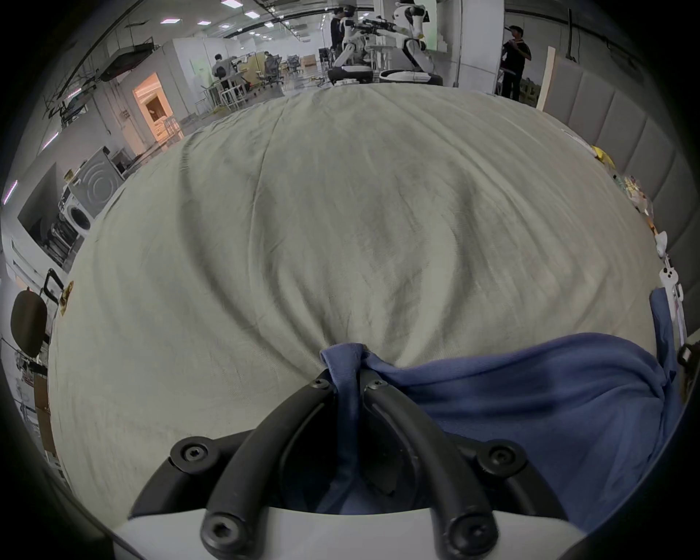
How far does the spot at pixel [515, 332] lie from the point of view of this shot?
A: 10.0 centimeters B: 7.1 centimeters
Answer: A
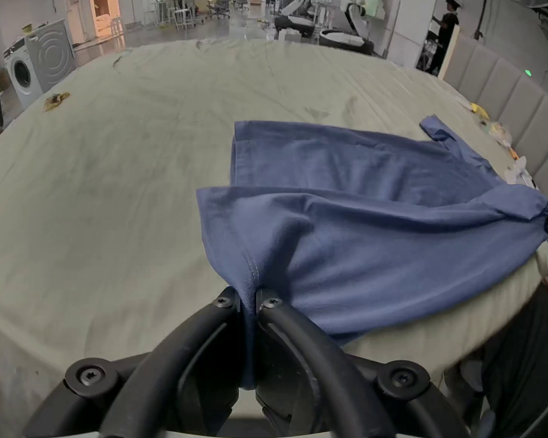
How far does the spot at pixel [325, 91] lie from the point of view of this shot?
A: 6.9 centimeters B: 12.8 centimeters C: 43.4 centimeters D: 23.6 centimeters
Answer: C
